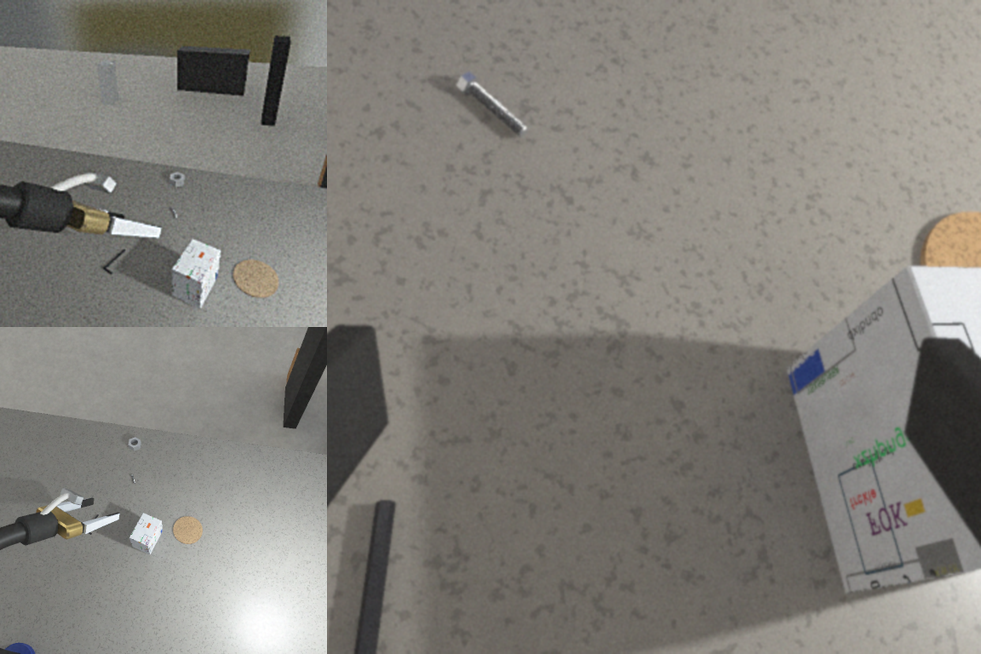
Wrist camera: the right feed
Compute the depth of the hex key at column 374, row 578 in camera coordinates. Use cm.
17.9 cm
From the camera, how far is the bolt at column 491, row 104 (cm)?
26.4 cm
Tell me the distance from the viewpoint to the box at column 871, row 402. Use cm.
20.6 cm
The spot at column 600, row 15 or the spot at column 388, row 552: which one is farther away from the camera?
the spot at column 600, row 15
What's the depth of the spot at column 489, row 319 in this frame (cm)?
22.8 cm
